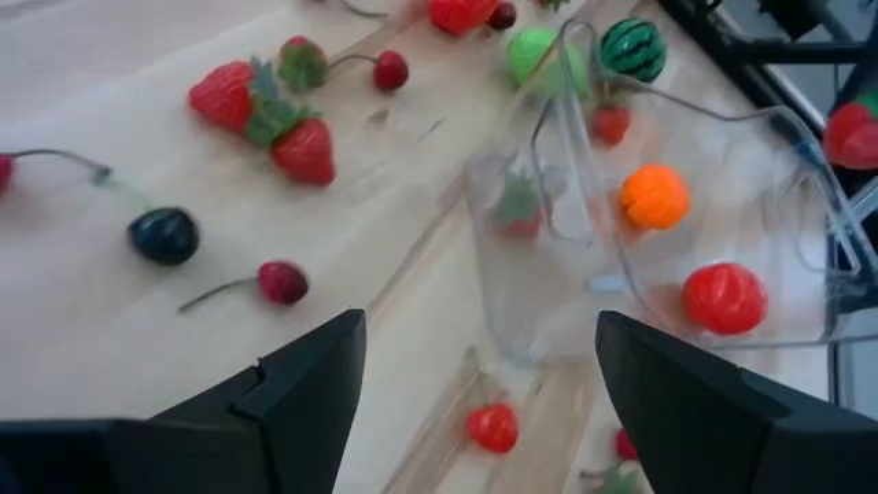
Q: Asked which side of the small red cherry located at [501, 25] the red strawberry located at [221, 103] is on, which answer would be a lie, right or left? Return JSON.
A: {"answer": "right"}
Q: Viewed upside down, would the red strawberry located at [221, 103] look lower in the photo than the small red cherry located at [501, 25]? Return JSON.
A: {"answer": "no"}
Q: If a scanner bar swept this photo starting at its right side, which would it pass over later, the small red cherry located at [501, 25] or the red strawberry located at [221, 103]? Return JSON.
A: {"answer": "the red strawberry"}
